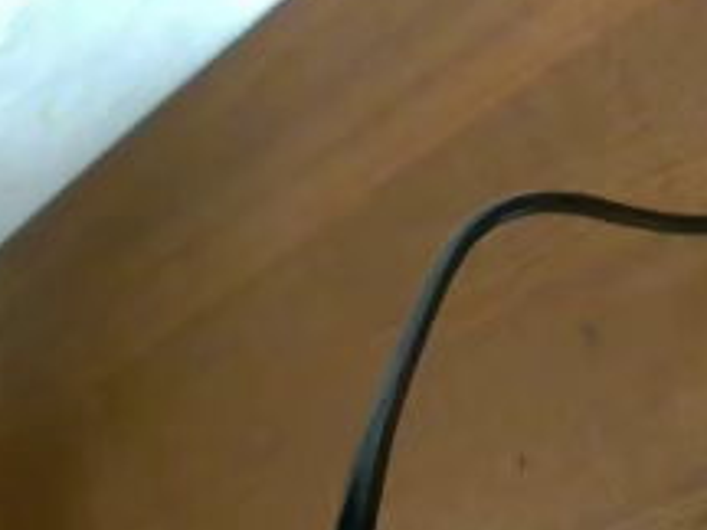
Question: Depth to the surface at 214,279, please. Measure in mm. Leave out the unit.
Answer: 715

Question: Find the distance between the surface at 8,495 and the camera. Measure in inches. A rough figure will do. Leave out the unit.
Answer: 33

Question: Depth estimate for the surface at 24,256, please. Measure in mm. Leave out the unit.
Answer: 852

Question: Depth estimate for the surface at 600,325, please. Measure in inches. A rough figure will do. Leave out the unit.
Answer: 21

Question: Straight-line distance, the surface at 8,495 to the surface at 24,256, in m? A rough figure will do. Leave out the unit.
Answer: 0.19

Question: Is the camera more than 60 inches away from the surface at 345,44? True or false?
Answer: false

